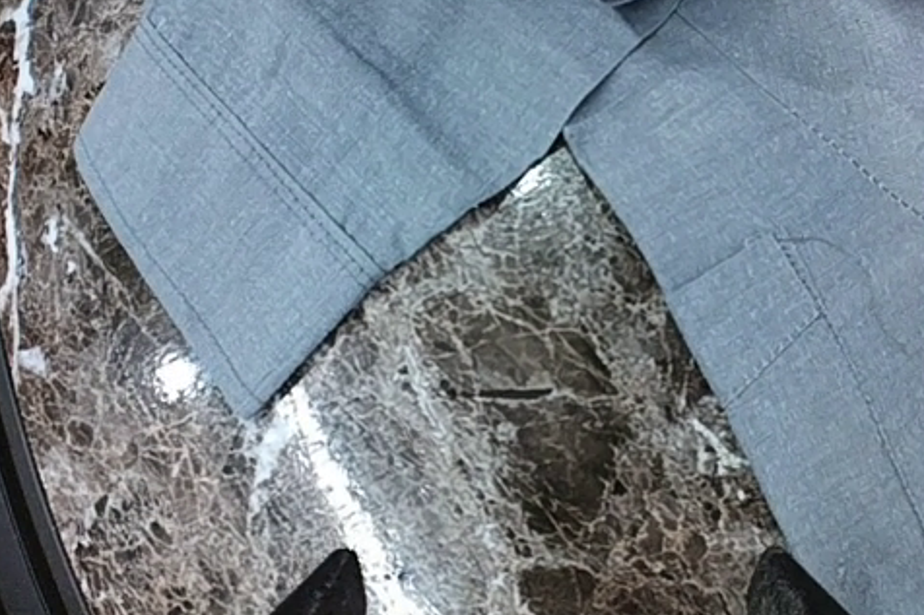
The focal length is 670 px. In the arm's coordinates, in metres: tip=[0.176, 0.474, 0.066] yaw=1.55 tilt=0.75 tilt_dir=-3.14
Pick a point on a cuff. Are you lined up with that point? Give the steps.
Cuff: pixel (224, 218)
Where the gripper would land if it went straight down: (563, 542)
Offset right in the image ≈ -0.090 m
Offset up in the image ≈ 0.078 m
Image right, in the arm's axes = (cos(yaw), sin(yaw)) = (cos(1.55), sin(1.55)) = (0.021, 1.000)
Image up, in the arm's axes = (-sin(yaw), cos(yaw)) = (-1.000, 0.021)
Move = offset right × image right + offset up × image up = -0.090 × (0.021, 1.000) + 0.078 × (-1.000, 0.021) = (-0.080, -0.088) m
New position = tip + move = (0.176, 0.474) + (-0.080, -0.088) = (0.096, 0.386) m
Distance to move = √((-0.080)² + (-0.088)²) = 0.119 m
Lined up (within 0.02 m)? 0.119 ≥ 0.02, so no
